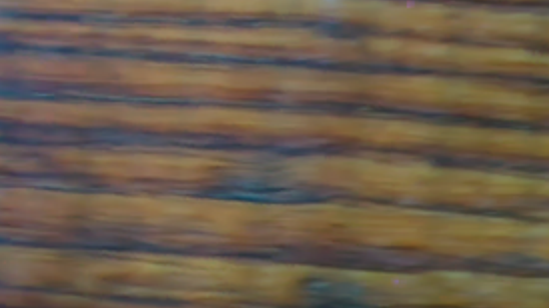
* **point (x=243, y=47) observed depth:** 416 mm
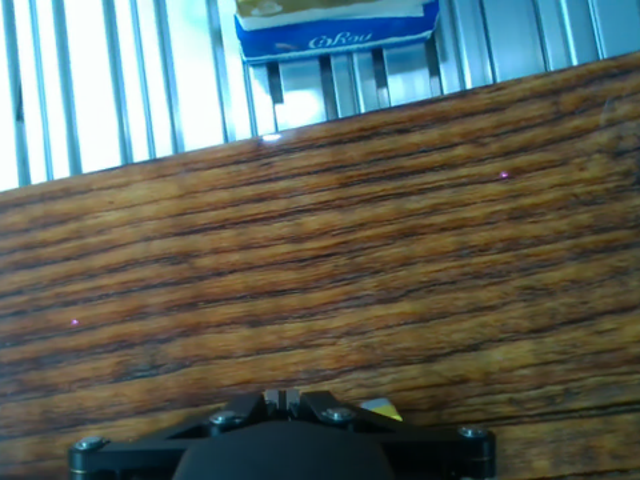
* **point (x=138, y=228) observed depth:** 449 mm
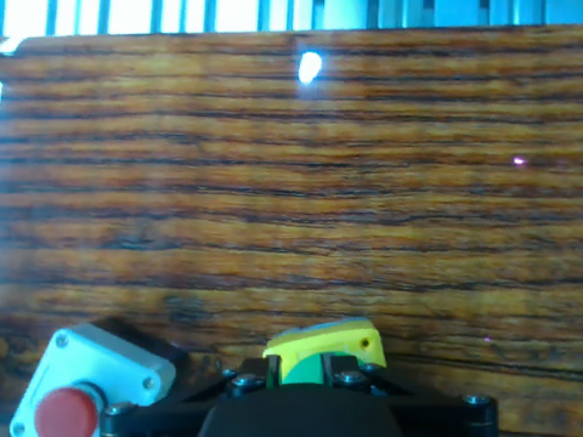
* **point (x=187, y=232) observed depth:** 399 mm
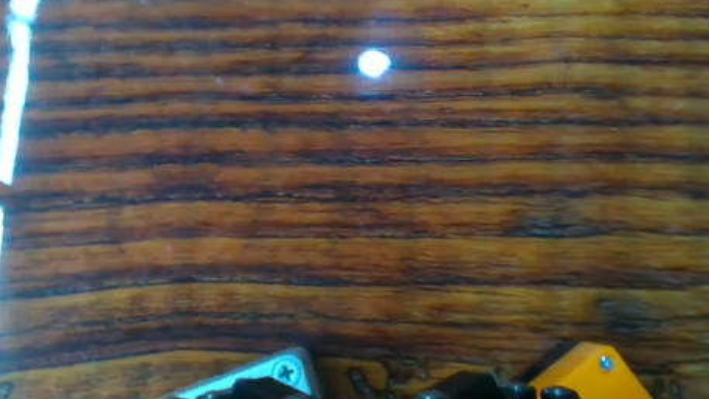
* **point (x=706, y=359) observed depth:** 371 mm
